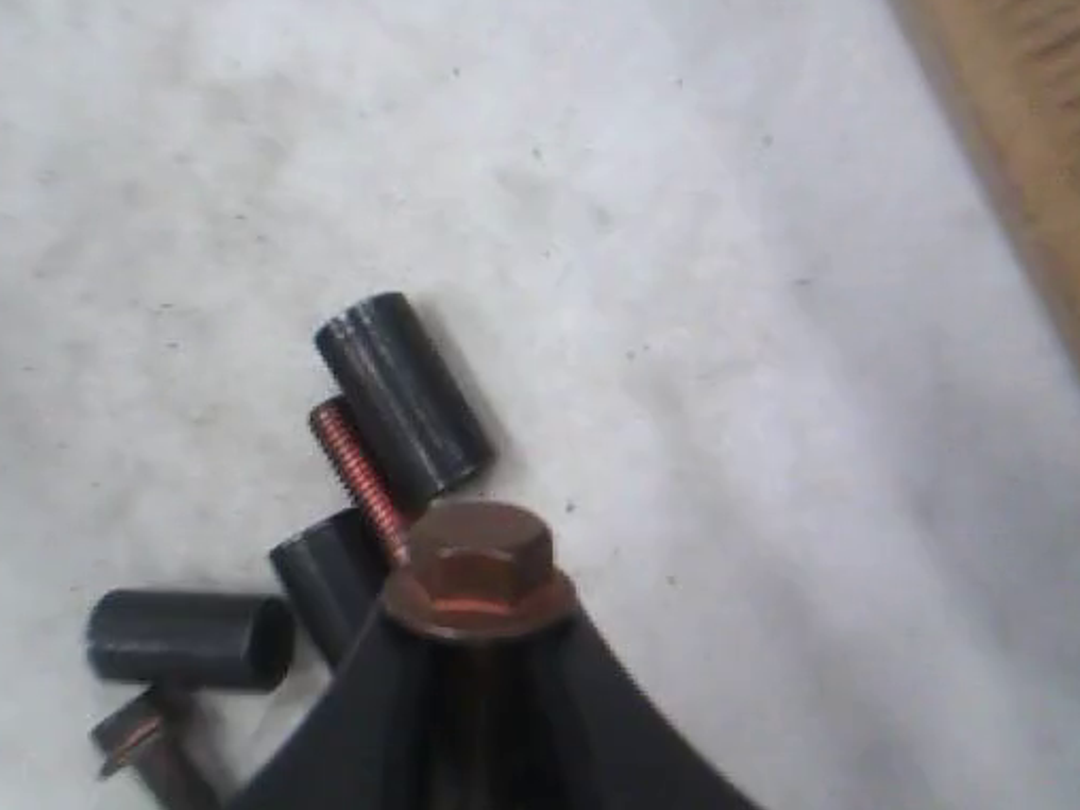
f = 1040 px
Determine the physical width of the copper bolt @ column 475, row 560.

1.8 cm

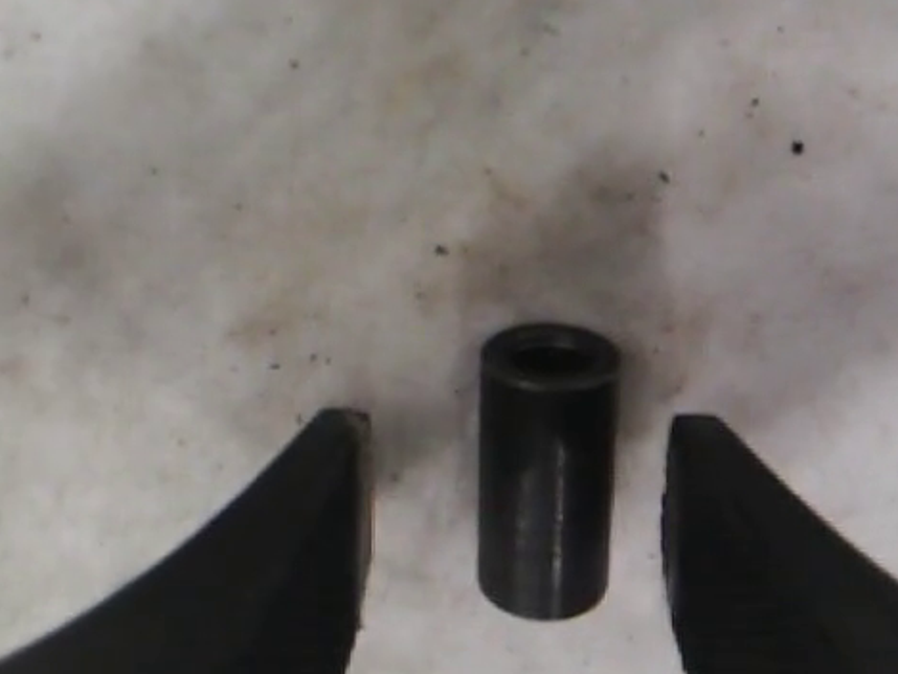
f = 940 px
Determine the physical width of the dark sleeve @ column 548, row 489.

1.7 cm

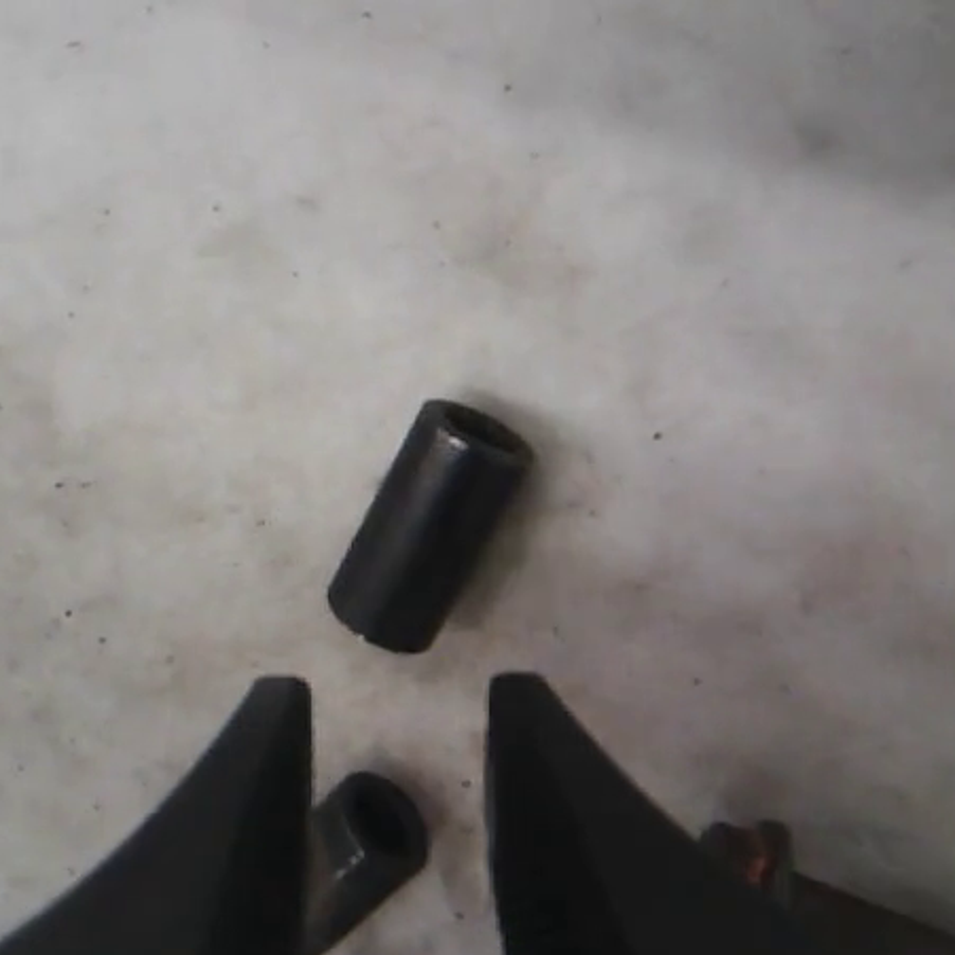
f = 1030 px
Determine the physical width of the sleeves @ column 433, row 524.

1.7 cm

